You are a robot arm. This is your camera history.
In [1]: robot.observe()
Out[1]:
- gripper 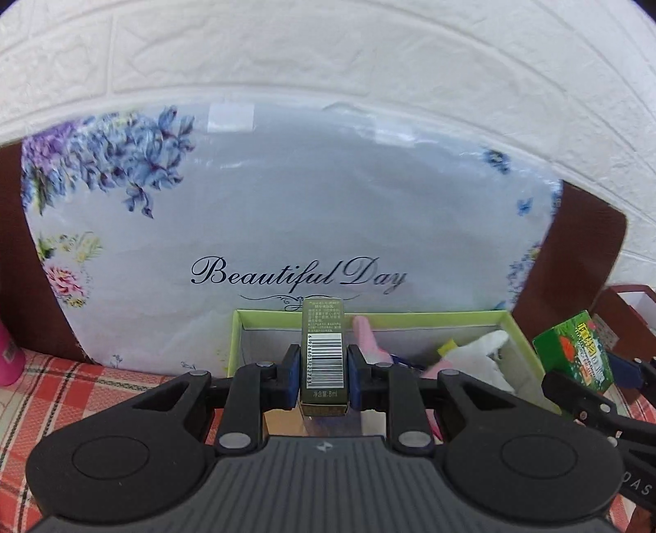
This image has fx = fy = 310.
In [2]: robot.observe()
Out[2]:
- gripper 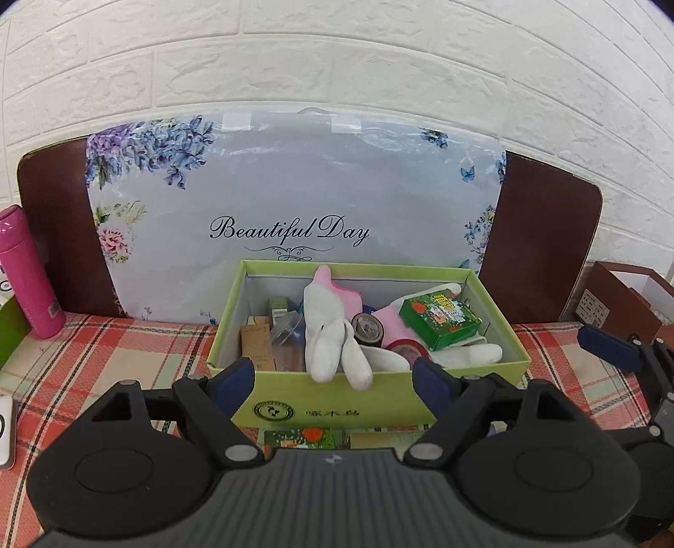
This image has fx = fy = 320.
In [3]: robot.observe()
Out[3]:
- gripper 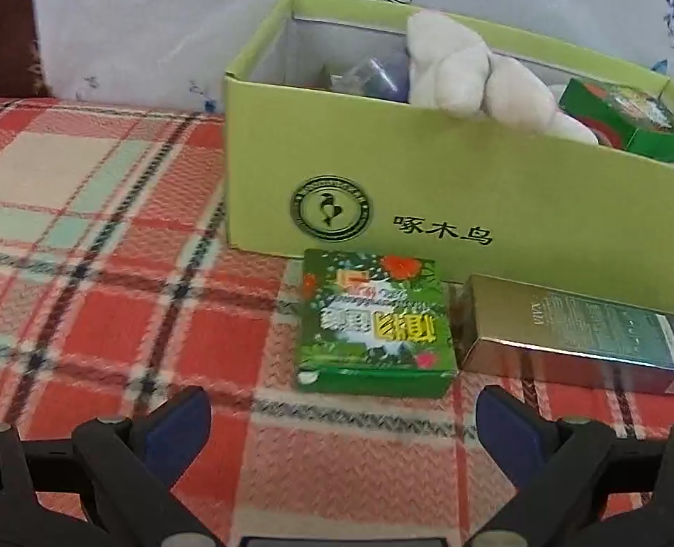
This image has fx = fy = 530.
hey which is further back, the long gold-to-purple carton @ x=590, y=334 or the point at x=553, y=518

the long gold-to-purple carton @ x=590, y=334

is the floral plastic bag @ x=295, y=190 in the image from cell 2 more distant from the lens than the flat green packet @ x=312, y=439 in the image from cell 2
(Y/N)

Y

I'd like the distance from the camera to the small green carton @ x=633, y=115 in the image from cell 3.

0.241 m

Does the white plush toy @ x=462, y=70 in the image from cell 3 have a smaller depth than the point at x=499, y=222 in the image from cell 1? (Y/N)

Y

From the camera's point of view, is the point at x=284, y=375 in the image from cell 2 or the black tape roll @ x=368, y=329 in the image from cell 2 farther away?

the black tape roll @ x=368, y=329 in the image from cell 2

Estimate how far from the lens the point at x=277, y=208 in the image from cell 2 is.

0.313 m

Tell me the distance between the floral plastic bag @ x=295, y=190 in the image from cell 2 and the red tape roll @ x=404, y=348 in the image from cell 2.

0.185 m

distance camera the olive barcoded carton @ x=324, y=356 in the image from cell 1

0.137 m

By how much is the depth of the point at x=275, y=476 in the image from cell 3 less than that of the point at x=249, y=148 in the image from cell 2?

0.105 m

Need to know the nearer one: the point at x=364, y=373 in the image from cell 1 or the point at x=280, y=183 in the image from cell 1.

the point at x=364, y=373 in the image from cell 1

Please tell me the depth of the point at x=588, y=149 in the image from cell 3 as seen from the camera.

0.190 m

